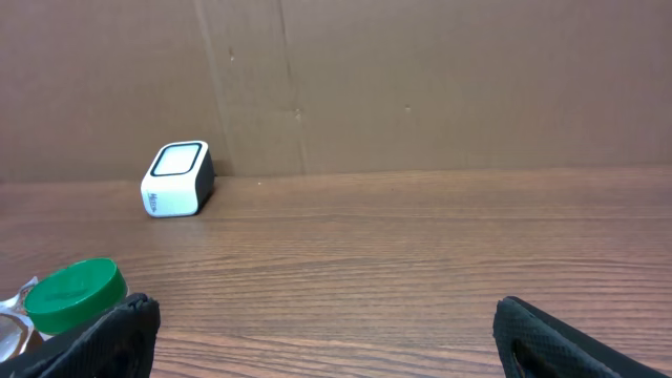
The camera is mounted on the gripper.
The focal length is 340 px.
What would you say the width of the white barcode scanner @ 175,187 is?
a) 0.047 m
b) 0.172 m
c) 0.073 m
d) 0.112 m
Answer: d) 0.112 m
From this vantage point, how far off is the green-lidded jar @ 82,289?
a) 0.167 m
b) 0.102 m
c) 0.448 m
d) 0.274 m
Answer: d) 0.274 m
